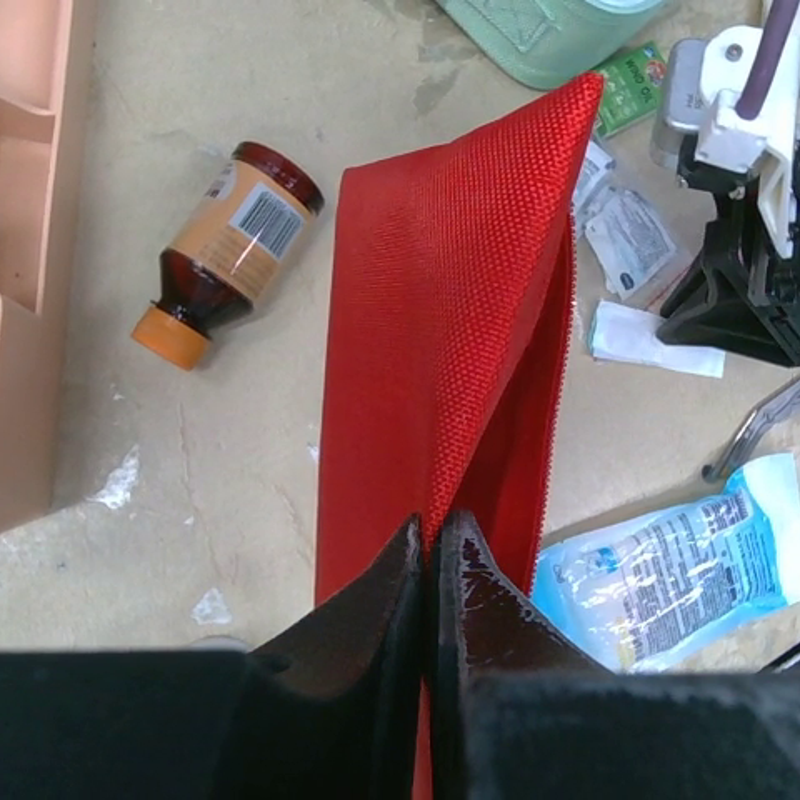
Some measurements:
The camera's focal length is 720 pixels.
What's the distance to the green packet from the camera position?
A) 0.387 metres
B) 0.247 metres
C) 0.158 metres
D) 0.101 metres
A
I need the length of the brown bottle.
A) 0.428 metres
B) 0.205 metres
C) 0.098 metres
C
